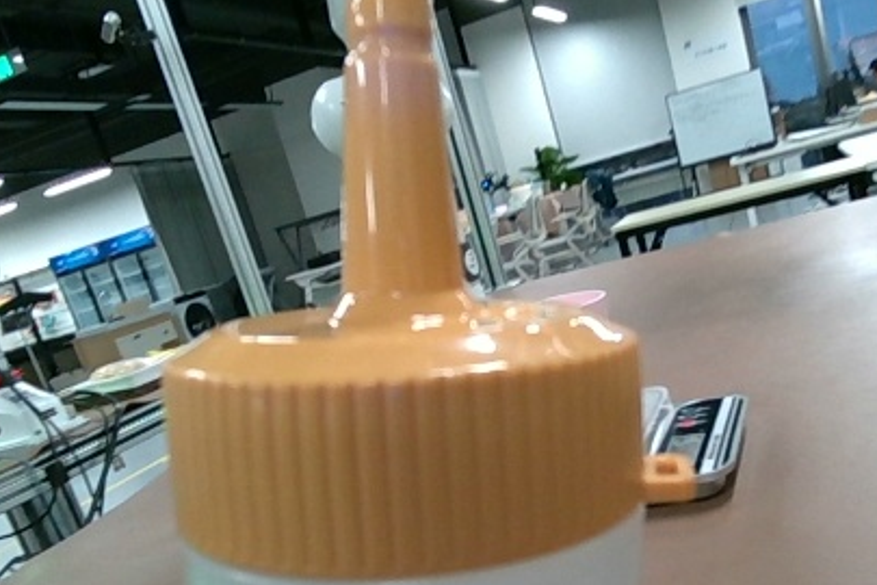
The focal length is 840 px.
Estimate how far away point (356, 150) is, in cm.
9.4
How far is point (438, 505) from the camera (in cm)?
8.0
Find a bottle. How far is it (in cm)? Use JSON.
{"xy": [410, 464], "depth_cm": 7.9}
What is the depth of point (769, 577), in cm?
39.3
